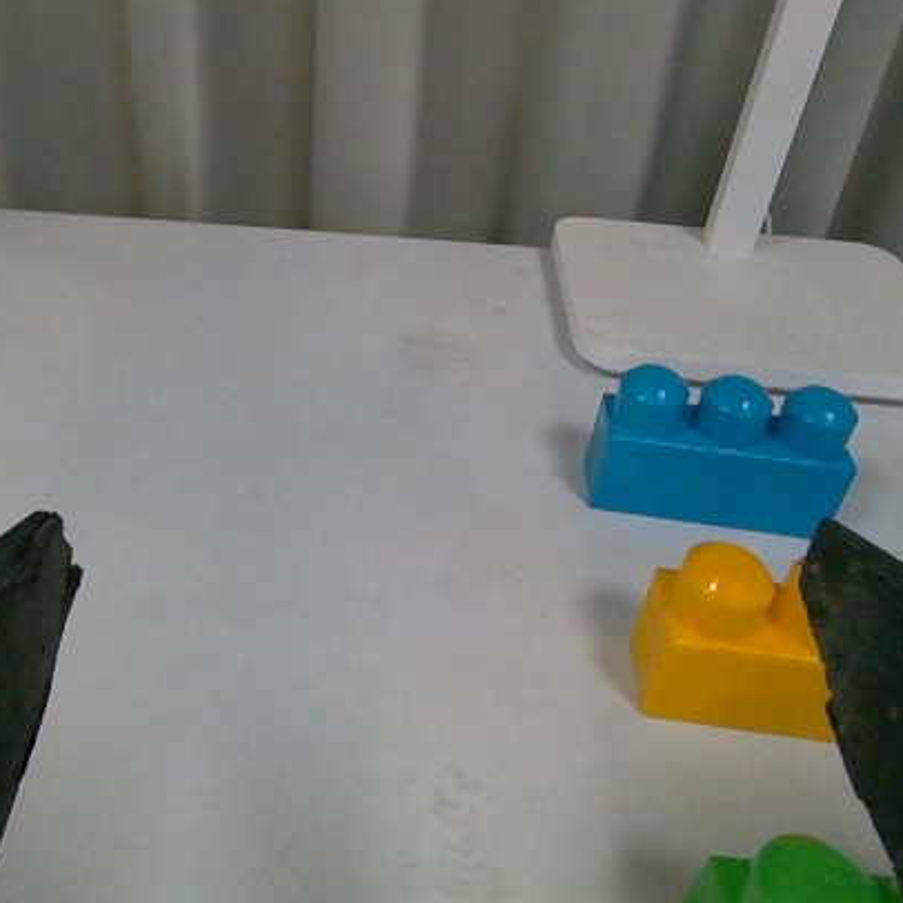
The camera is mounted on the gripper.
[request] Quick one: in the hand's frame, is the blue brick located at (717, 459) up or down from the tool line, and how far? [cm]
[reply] down by 13.1 cm
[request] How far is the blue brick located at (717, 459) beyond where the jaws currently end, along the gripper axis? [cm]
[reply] 20.4 cm
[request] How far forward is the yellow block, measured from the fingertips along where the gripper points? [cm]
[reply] 11.1 cm
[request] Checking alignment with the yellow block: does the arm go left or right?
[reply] right
